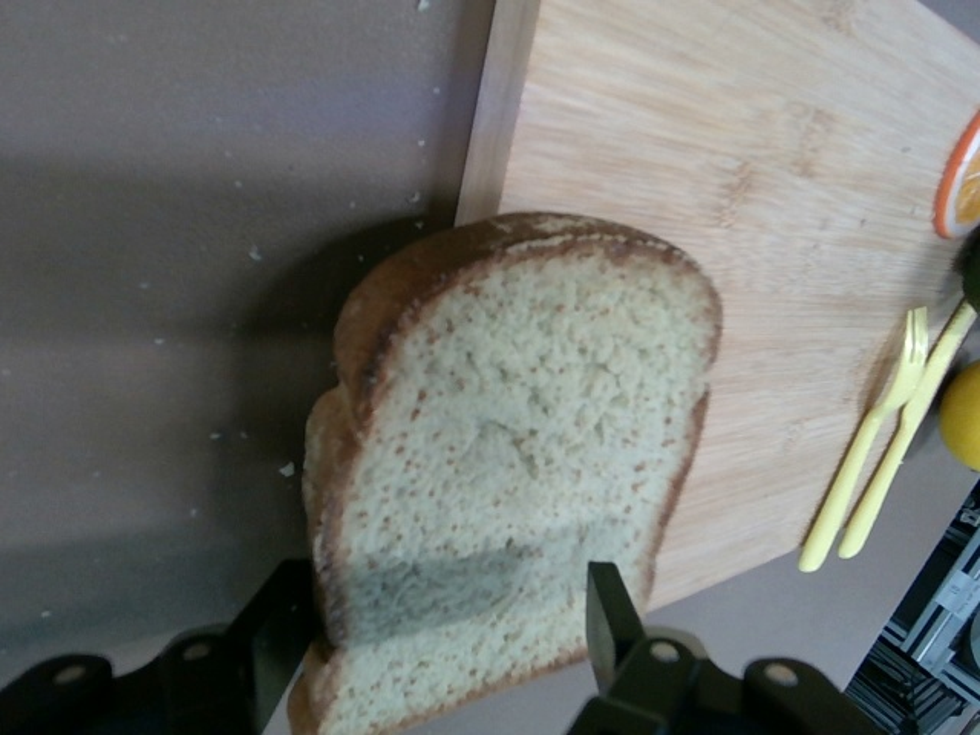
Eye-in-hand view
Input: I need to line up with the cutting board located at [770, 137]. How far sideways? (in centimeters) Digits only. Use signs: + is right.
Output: 9.0
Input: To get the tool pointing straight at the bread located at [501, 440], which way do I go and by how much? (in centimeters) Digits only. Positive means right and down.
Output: [1.2, -4.8]
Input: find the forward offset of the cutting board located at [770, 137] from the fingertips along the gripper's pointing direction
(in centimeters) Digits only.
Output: 1.7
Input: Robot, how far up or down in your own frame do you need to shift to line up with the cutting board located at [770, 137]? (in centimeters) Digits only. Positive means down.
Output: -12.5
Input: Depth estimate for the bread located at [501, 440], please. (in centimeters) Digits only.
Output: 13.2
